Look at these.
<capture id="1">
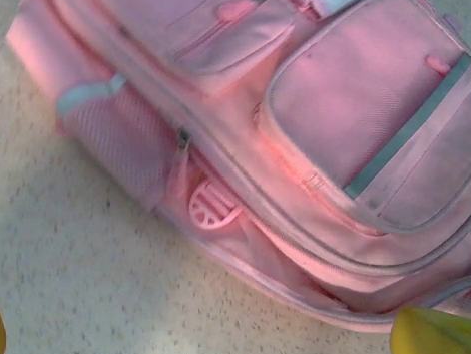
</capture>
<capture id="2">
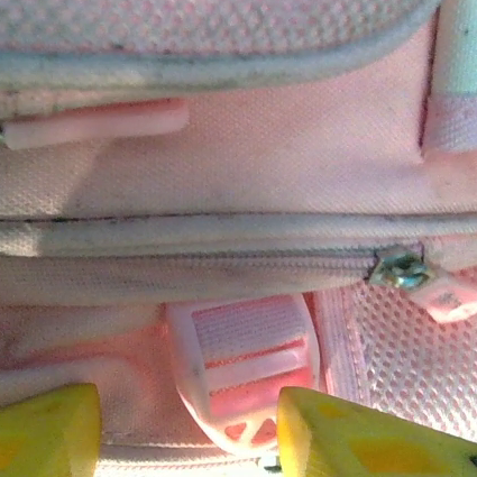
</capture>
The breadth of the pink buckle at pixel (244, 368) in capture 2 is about 1.2 inches.
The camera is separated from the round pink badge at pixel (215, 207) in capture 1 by 10.5 inches.
